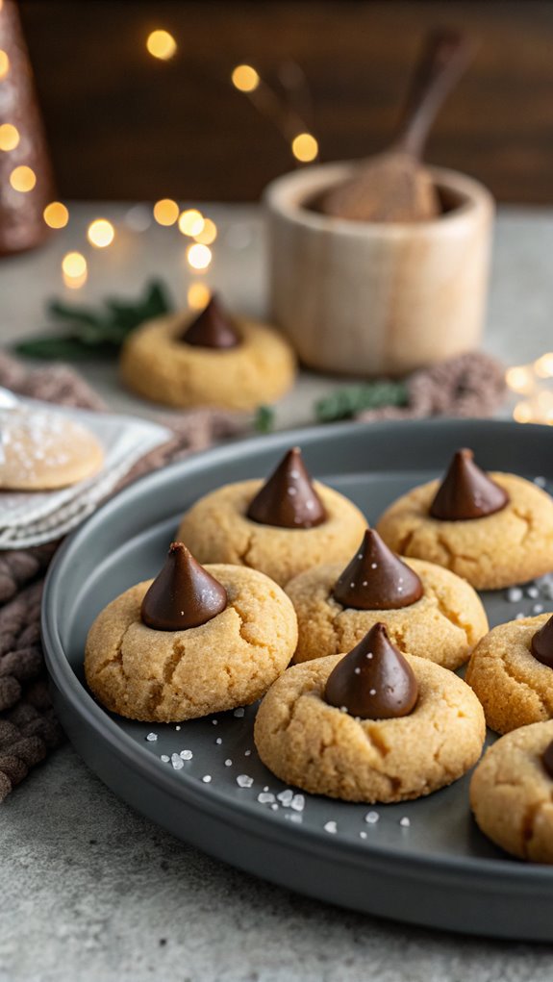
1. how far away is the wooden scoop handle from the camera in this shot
26 inches
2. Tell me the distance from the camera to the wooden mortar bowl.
25 inches
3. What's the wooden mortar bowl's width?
3 inches
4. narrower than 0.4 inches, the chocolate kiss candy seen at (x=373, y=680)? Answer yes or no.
no
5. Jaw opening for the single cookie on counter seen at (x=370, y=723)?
2 inches
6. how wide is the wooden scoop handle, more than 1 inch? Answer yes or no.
no
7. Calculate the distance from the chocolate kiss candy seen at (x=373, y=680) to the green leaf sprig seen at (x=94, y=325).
11 inches
